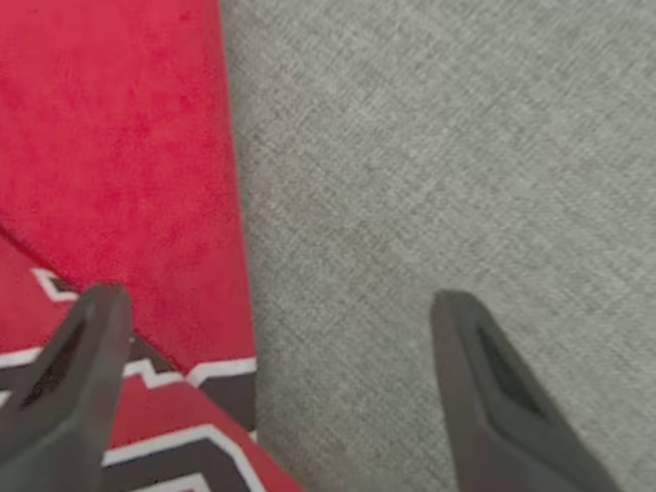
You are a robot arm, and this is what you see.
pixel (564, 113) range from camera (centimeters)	15.8
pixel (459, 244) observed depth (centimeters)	15.4
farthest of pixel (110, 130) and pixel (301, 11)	pixel (301, 11)
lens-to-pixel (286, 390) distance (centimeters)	15.2
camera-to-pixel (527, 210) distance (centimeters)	15.5
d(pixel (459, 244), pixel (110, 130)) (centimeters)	7.2
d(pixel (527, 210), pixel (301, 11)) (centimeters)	6.2
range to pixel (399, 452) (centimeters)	15.1
